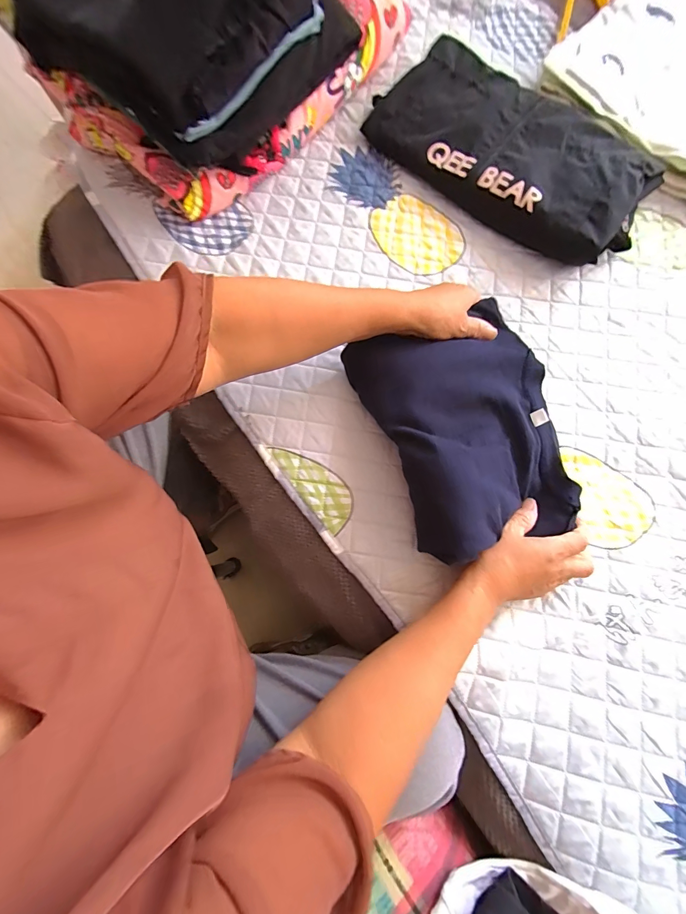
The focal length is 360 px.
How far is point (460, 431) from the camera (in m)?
0.357
